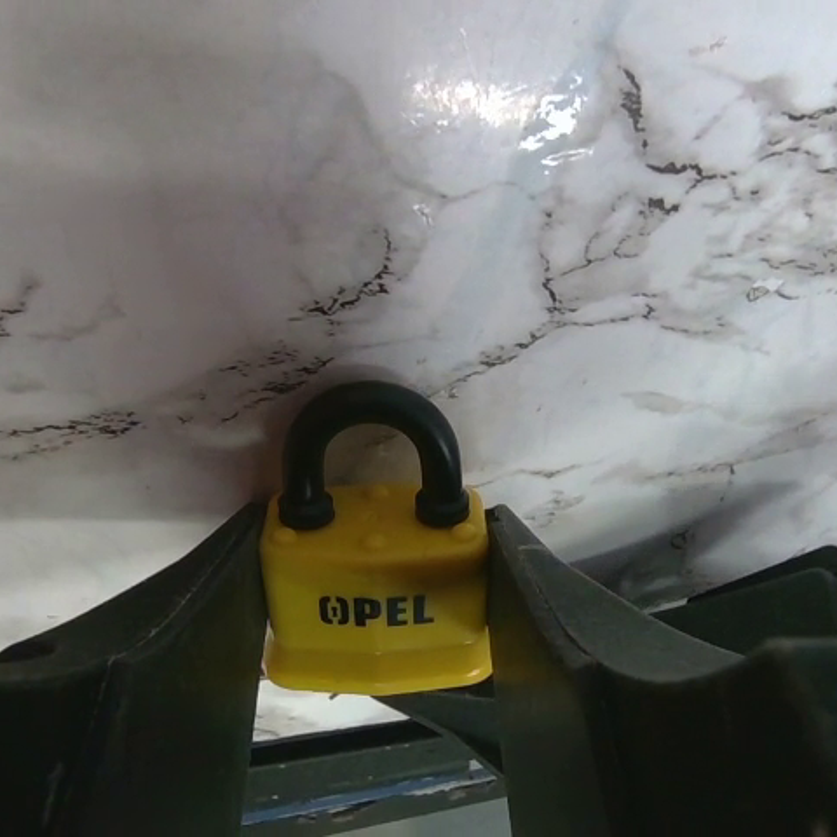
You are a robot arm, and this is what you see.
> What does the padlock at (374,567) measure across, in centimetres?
about 4 cm
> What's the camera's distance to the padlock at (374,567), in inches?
about 5 in
